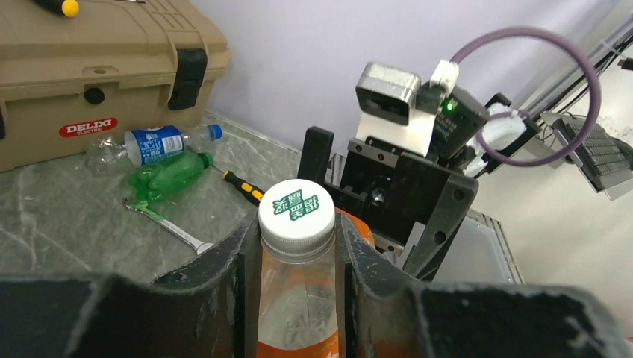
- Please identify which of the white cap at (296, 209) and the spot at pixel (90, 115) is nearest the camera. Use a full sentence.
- In the depth comparison of the white cap at (296, 209) and the spot at pixel (90, 115), the closer one is the white cap at (296, 209).
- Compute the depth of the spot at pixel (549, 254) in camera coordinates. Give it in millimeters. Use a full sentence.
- The spot at pixel (549, 254) has a depth from the camera of 1268mm.
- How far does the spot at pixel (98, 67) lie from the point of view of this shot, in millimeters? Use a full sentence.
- The spot at pixel (98, 67) appears at a camera distance of 405mm.
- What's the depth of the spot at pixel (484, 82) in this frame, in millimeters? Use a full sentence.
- By my estimate, the spot at pixel (484, 82) is 693mm from the camera.
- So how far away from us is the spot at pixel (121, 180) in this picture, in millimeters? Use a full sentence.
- From the viewpoint of this photo, the spot at pixel (121, 180) is 521mm away.
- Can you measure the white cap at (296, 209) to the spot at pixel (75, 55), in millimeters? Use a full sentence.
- The distance of the white cap at (296, 209) from the spot at pixel (75, 55) is about 420mm.
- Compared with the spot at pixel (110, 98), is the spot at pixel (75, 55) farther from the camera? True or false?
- false
